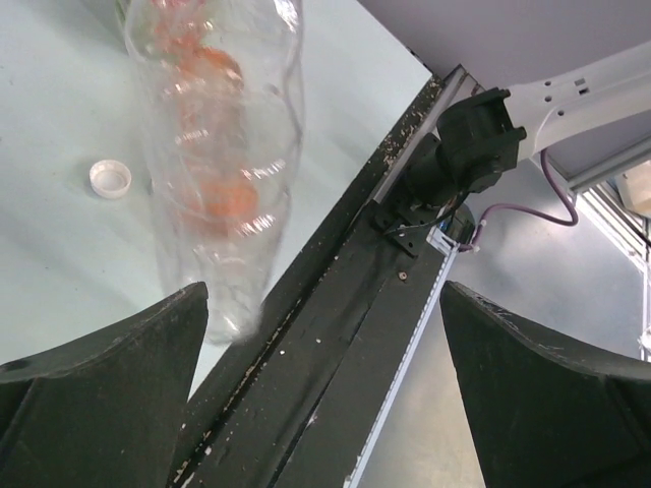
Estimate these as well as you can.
**How far away does the small white cap sit from the point where this was shot?**
0.343 m

**Would the small white cap make it through a 0.08 m-wide passage?**
yes

